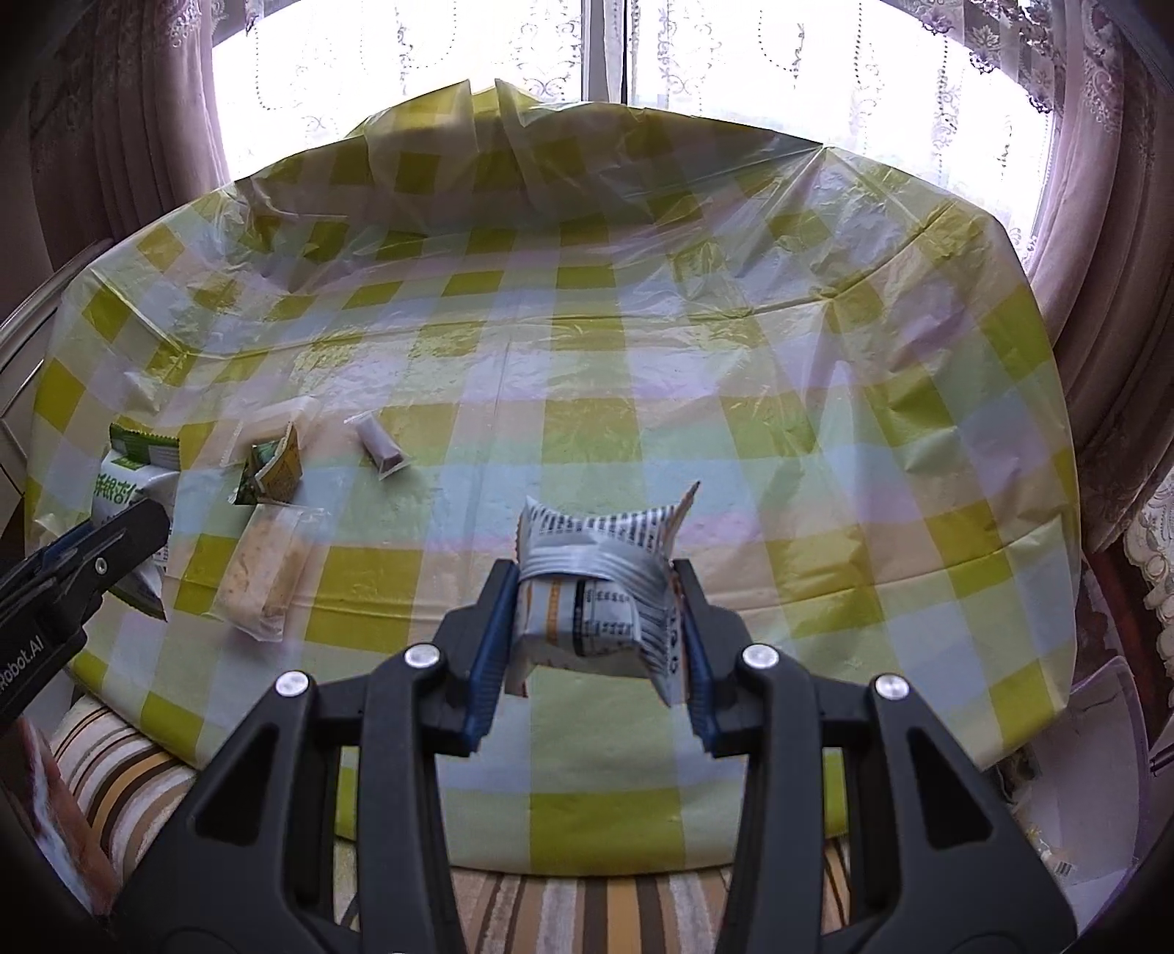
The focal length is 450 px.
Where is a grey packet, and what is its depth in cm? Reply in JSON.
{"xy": [588, 610], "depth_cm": 9.6}
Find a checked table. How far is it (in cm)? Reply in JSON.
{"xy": [734, 351], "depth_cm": 32.1}
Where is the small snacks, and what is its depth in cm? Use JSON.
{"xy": [272, 469], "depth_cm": 20.2}
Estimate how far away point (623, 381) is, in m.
0.30
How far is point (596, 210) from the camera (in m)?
0.48
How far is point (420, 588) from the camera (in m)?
0.19
